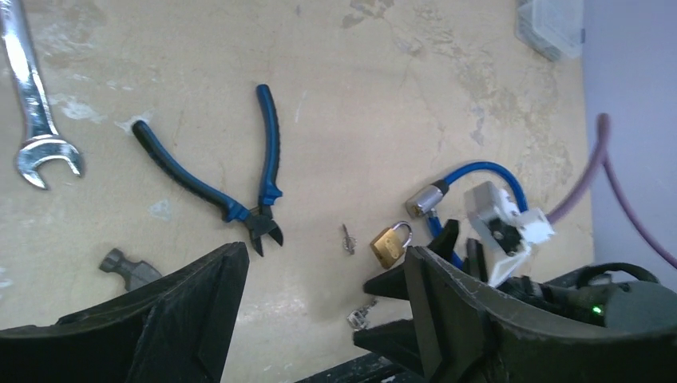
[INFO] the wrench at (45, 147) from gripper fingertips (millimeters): 224
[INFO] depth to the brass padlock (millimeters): 386
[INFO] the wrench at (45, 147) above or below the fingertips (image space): above
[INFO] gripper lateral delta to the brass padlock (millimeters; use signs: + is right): +59
